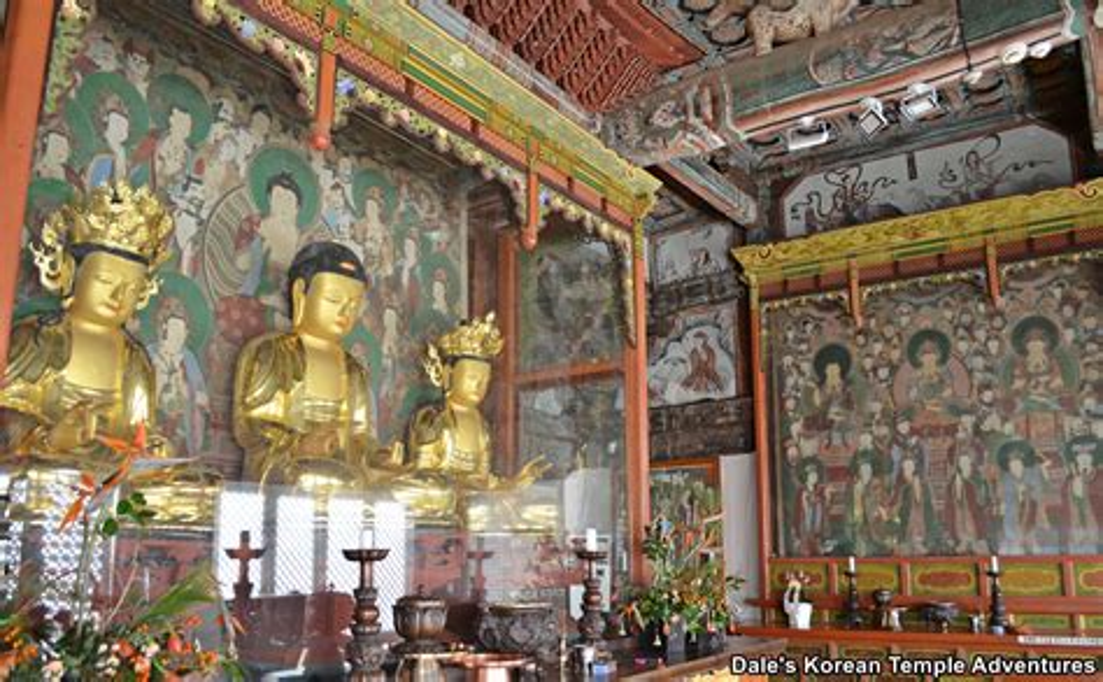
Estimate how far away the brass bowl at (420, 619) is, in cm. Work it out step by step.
Endpoints: (393, 619), (447, 619)
Actual size ~ 20.5 cm
Size in pixels = 447 - 393 = 54 px
Focal length ~ 950 px
Distance from the camera = focal length * actual size / size in pixels = 950 * 20.5 / 54 = 360.6 cm
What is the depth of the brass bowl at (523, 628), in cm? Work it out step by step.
Endpoints: (478, 633), (558, 633)
Actual size ~ 35.0 cm
Size in pixels = 558 - 478 = 80 px
Distance from the camera = focal length * actual size / size in pixels = 950 * 35.0 / 80 = 415.6 cm
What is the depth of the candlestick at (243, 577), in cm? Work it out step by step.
Endpoints: (249, 532), (231, 609)
Actual size ~ 31.1 cm
Size in pixels = sqrt((249 - 231)**2 + (609 - 532)**2) = 79 px
Distance from the camera = focal length * actual size / size in pixels = 950 * 31.1 / 79 = 374.0 cm
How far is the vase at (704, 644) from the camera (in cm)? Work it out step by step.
Endpoints: (687, 646), (725, 640)
Actual size ~ 20.1 cm
Size in pixels = sqrt((725 - 687)**2 + (646 - 640)**2) = 38 px
Distance from the camera = focal length * actual size / size in pixels = 950 * 20.1 / 38 = 502.5 cm
